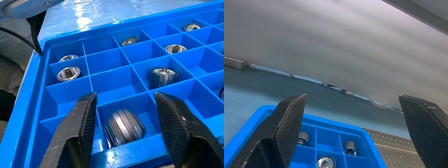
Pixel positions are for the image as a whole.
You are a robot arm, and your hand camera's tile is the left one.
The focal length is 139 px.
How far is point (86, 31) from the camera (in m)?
0.210
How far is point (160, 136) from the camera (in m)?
0.095
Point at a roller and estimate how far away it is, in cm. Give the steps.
Position in the image: (124, 128)
Endpoints: (105, 132), (140, 121)
Span in the image = √((140 − 105)² + (132 − 121)²) = 37 px
Physical span ≈ 3.4 cm
Distance = focal length × physical span / span in the image = 139 × 3.4 / 37 = 12.8 cm
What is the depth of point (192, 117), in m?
0.068
